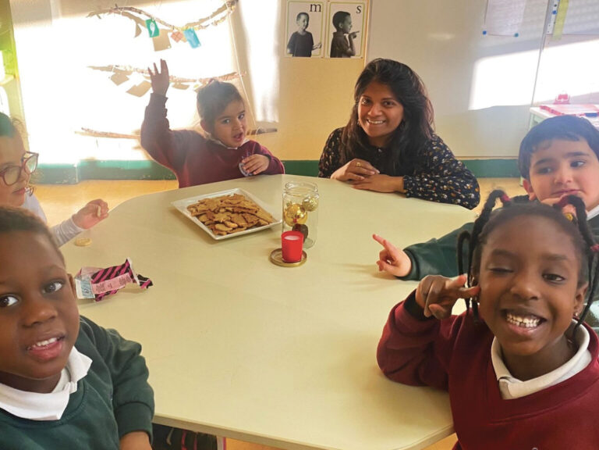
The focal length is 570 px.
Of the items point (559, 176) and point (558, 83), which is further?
point (558, 83)

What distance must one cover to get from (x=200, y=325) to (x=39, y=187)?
117 inches

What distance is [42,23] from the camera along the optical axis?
340 centimetres

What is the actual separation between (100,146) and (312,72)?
1.49 meters

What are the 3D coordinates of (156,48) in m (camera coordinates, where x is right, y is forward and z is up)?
(-0.88, 3.47, 1.09)

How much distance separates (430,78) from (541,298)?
3.15 metres

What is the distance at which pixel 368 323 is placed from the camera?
119cm

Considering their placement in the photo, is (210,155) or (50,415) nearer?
(50,415)

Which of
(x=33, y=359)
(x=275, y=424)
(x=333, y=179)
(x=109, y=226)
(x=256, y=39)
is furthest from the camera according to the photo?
(x=256, y=39)

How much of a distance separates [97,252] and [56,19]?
2.55 meters

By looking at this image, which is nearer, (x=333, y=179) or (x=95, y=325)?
(x=95, y=325)

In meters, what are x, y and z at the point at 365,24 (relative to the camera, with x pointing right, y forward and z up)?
(0.41, 3.56, 1.25)

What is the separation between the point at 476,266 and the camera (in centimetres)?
91

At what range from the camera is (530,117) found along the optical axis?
3820mm

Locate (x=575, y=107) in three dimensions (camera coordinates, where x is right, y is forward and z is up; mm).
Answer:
(1731, 3580, 735)

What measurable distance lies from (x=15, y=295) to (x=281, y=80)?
3.08m

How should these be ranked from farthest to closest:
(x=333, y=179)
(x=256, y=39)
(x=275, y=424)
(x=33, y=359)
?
1. (x=256, y=39)
2. (x=333, y=179)
3. (x=275, y=424)
4. (x=33, y=359)

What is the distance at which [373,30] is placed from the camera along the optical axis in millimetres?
3578

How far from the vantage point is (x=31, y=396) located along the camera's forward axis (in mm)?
776

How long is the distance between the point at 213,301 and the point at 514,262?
0.67m

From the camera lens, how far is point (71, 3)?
133 inches

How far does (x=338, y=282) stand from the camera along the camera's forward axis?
4.42 ft

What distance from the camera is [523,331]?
2.74 feet
